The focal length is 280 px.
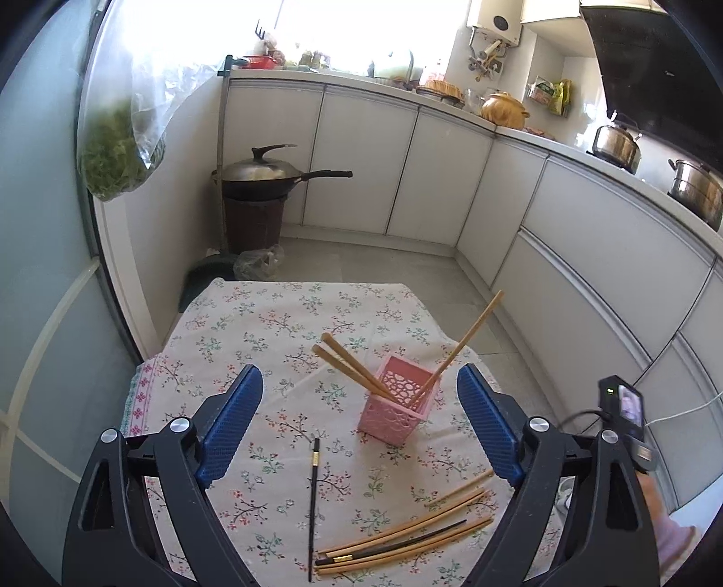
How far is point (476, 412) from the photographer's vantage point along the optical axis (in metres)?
0.10

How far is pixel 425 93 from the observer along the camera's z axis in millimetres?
1105

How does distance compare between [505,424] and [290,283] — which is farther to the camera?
[290,283]

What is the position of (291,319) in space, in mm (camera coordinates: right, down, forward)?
(-126, 46, 494)

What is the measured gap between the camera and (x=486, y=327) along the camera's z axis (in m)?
1.06

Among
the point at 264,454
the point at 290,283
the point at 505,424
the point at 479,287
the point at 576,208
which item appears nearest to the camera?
the point at 505,424

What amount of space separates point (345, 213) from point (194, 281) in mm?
722

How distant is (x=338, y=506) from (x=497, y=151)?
1.38 m

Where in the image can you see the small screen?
(631, 404)

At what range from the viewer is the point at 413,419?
0.971 ft

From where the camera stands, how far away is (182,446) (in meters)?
0.06

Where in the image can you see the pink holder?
(394,398)

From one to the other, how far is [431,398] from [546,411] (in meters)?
0.75

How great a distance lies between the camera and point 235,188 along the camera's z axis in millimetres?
797

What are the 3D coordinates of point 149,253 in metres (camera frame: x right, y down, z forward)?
(-0.539, -0.105, 0.554)

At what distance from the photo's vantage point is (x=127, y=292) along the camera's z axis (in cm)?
32.2

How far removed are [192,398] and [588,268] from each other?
100.6 cm

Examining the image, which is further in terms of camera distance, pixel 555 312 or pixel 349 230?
pixel 349 230

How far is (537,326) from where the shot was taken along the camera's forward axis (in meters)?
0.84
